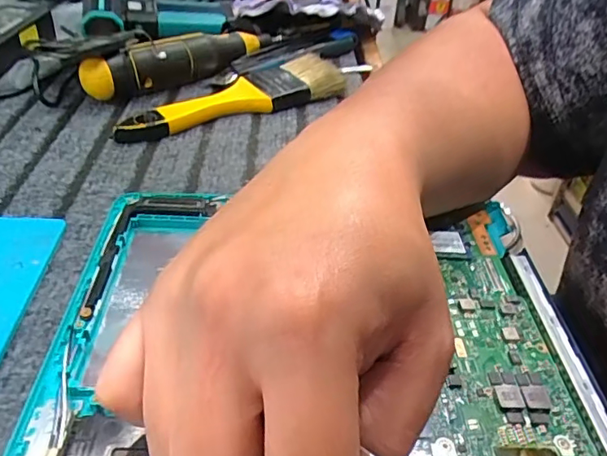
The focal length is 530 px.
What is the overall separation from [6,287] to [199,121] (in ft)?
0.61

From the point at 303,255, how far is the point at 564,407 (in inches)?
5.64

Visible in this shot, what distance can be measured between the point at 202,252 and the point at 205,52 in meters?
0.33

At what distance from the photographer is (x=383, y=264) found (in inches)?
5.97

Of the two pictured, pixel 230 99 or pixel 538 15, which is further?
pixel 230 99

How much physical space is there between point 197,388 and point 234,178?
21.6cm

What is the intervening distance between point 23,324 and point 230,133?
7.93 inches

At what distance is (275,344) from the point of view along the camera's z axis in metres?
0.14

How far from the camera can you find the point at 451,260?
28.3 centimetres

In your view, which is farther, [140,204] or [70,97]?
[70,97]

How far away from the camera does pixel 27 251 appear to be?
0.904 ft

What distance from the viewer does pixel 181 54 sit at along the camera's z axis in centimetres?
43.0

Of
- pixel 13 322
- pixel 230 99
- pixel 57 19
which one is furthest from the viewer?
pixel 57 19

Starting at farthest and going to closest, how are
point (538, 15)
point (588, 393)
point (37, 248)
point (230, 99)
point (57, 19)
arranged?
point (57, 19) > point (230, 99) > point (538, 15) > point (37, 248) > point (588, 393)

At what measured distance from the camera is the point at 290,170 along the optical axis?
0.19 meters

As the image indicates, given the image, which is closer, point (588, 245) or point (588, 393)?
point (588, 393)

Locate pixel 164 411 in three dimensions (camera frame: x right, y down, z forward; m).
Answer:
(-0.042, 0.056, 0.161)

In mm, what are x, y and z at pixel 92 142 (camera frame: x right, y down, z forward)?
(-149, -60, 371)

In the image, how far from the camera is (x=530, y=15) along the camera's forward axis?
1.046 ft

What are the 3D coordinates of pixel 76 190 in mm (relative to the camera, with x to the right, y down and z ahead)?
(-141, -23, 327)

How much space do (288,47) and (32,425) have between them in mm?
392

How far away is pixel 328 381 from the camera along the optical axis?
5.24 inches

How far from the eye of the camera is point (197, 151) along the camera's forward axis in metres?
0.37
